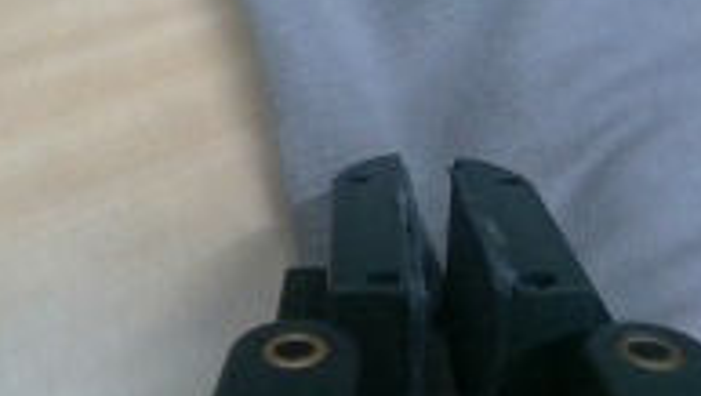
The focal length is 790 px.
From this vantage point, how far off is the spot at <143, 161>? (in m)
roughly 0.124 m
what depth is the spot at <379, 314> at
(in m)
roughly 0.076 m
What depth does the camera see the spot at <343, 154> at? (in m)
roughly 0.108 m
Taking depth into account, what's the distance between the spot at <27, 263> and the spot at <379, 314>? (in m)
roughly 0.063 m
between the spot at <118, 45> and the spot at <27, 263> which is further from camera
the spot at <118, 45>
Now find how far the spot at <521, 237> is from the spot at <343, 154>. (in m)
roughly 0.033 m
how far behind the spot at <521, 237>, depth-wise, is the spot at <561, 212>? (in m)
roughly 0.020 m
